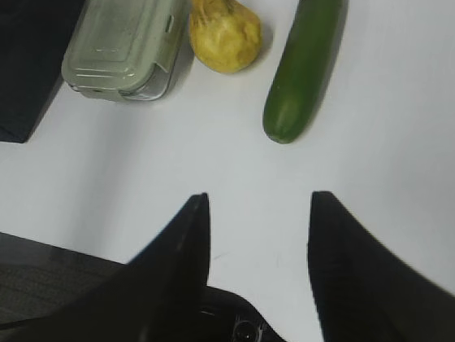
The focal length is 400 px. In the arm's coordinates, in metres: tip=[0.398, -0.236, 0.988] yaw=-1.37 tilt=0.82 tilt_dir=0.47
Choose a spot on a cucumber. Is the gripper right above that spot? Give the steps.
Cucumber: pixel (304, 54)
Spot straight below the gripper: (325, 257)
Error right in the image: about -0.004 m
Error up in the image: about 0.163 m
Image right, in the arm's axes = (cos(yaw), sin(yaw)) = (cos(-1.37), sin(-1.37)) = (0.199, -0.980)
Image up, in the arm's axes = (-sin(yaw), cos(yaw)) = (0.980, 0.199)
Move = error right * image right + error up * image up = -0.004 * (0.199, -0.980) + 0.163 * (0.980, 0.199) = (0.159, 0.036) m
Target = tip + move = (0.398, -0.236) + (0.159, 0.036) = (0.557, -0.200) m
Distance to move = sqrt(0.159^2 + 0.036^2) = 0.163 m
Lined up (within 0.02 m)? 0.163 >= 0.02, so no
